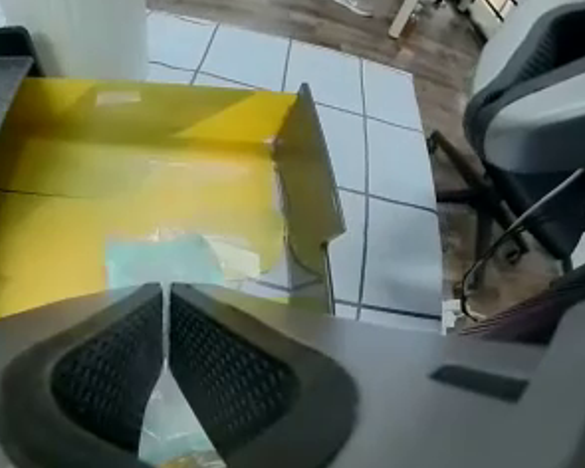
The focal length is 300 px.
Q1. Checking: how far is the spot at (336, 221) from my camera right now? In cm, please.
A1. 13cm.

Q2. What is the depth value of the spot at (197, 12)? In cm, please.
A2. Its depth is about 129cm.

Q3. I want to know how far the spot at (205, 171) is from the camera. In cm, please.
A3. 17cm.

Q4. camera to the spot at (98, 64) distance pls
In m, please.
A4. The camera is 0.13m from the spot at (98, 64).

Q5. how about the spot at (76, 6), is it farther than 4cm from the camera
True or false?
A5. true

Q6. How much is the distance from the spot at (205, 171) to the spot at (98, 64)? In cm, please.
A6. They're about 10cm apart.

